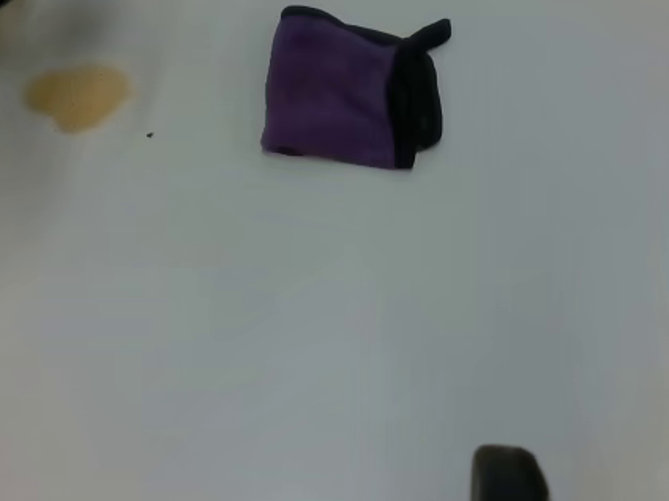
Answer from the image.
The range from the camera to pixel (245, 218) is 56.8 cm.
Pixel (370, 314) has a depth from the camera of 53.4 cm.
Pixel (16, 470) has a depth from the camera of 48.4 cm.
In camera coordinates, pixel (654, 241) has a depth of 56.4 cm.
